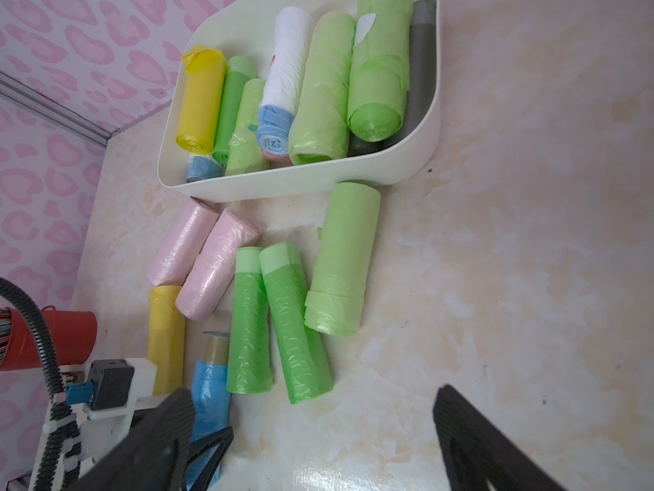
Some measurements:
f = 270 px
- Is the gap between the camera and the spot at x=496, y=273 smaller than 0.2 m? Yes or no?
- no
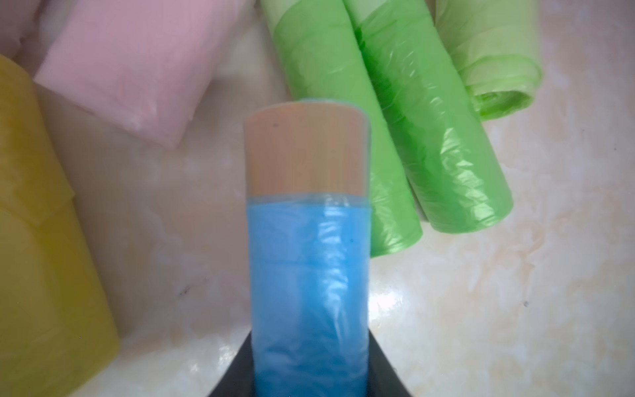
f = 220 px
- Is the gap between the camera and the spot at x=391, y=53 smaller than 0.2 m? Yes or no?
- yes
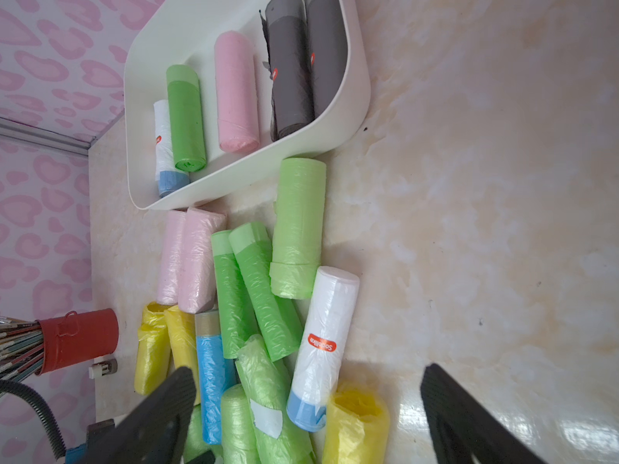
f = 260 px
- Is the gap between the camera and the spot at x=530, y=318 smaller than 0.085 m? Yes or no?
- no
